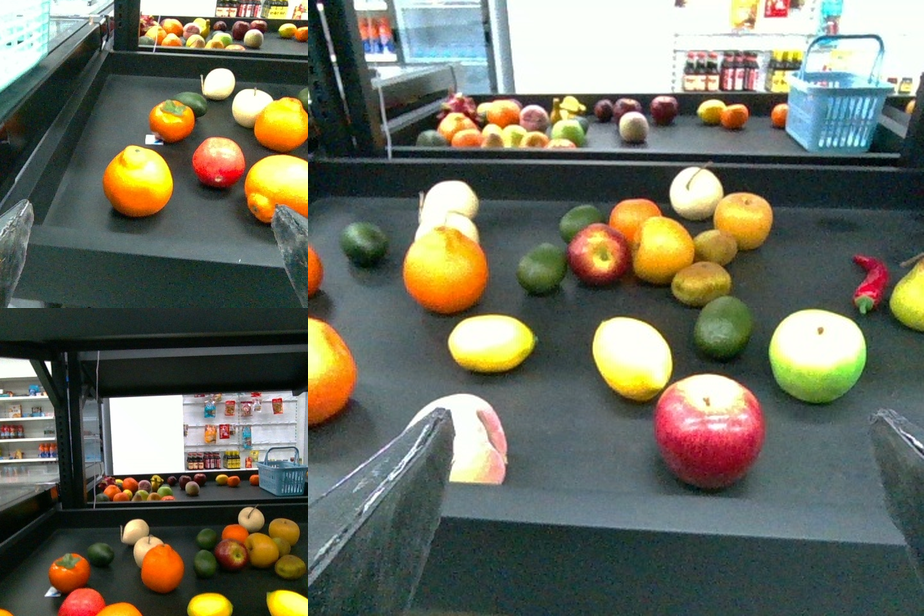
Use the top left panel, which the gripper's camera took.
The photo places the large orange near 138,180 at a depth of 38.3 cm.
